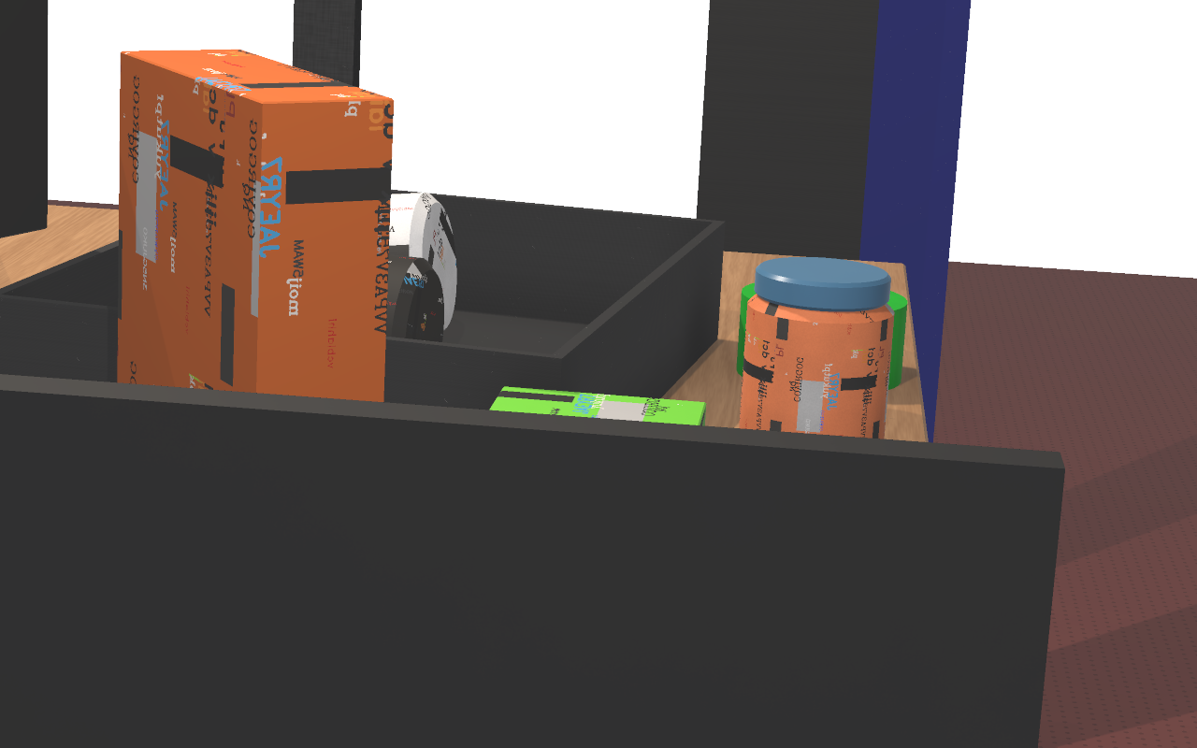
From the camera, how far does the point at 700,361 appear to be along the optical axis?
62.01 inches

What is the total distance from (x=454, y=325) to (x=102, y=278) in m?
0.265

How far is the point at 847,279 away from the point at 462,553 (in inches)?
21.20

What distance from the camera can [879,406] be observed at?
1.352 meters

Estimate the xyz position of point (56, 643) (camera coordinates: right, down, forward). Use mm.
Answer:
(-178, 88, 856)

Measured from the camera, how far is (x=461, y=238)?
1656 mm

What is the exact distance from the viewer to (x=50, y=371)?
4.288 ft

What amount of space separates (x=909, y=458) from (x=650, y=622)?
99 millimetres

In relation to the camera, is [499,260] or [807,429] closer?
[807,429]

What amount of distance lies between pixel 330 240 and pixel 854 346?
0.332 meters

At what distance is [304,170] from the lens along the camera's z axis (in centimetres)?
109.4

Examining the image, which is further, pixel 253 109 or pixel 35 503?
pixel 253 109

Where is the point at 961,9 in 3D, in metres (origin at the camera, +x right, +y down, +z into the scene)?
(0.452, -0.453, 3.246)

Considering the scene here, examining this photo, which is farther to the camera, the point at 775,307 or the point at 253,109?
the point at 775,307

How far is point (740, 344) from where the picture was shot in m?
1.545

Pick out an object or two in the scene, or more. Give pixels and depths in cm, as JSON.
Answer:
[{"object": "box", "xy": [252, 226], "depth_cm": 109.7}]

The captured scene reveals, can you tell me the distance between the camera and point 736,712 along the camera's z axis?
84.0cm

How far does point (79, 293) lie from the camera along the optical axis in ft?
4.601
